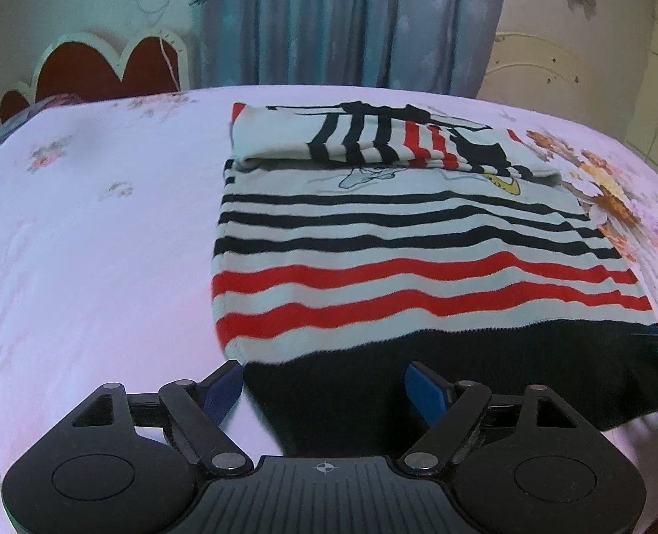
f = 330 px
**between pixel (287, 305) and the pink sheet @ (84, 248) which is further from camera**
As for pixel (287, 305) and the pink sheet @ (84, 248), the farther away is the pink sheet @ (84, 248).

**How much farther from the viewer is pixel (514, 287) than pixel (284, 444)?**
Behind pixel (284, 444), at a greater camera distance, sits pixel (514, 287), by 8.3 cm.

**In this photo, does the small striped sweater @ (404, 248) lie less than 45 cm from the point the shot was taken from?**
Yes

**what depth is pixel (164, 263) at**
From the viewpoint of this photo, pixel (164, 263) is 21.8 cm away.

**Depth ordering question: pixel (339, 418) in front of pixel (409, 320) relative to the camera?**
Yes

**how far away is pixel (51, 277) from the camera in this shot**
The z-distance from the camera to pixel (51, 277) is 19.7 cm.

**need distance the small striped sweater @ (404, 248) to the pink sheet @ (84, 248)**
As the crow flies, the small striped sweater @ (404, 248) to the pink sheet @ (84, 248) is 26.8 cm.

